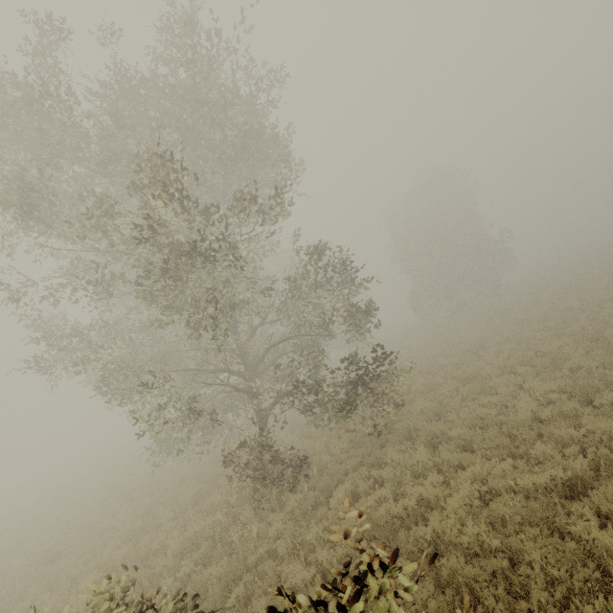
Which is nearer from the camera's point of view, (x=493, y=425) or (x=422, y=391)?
(x=493, y=425)

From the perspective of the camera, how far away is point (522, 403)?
943 centimetres

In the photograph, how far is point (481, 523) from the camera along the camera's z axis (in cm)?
590

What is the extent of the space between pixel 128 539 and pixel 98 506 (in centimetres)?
1009

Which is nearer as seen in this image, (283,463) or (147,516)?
(283,463)

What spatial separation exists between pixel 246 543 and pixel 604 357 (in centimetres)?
1249

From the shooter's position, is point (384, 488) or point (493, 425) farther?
point (493, 425)

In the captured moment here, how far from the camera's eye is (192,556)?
29.2ft

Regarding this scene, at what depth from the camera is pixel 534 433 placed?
796 cm

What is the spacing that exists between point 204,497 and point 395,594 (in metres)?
11.8

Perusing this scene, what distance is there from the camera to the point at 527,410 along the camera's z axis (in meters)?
9.14

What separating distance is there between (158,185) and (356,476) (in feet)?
30.9

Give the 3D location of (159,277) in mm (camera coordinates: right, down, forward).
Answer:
(-3502, -696, 7301)

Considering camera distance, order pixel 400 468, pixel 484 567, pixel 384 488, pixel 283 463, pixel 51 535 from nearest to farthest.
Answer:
pixel 484 567
pixel 384 488
pixel 400 468
pixel 283 463
pixel 51 535

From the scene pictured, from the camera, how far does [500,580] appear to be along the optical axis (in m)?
4.73

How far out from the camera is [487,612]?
4324 millimetres

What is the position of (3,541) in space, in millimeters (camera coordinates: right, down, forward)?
(-17324, 13438, 17516)

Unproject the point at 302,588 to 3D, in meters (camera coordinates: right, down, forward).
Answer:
(-0.09, 5.75, 6.25)

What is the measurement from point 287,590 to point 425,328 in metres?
31.9

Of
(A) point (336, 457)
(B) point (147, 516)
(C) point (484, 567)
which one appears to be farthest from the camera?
(B) point (147, 516)
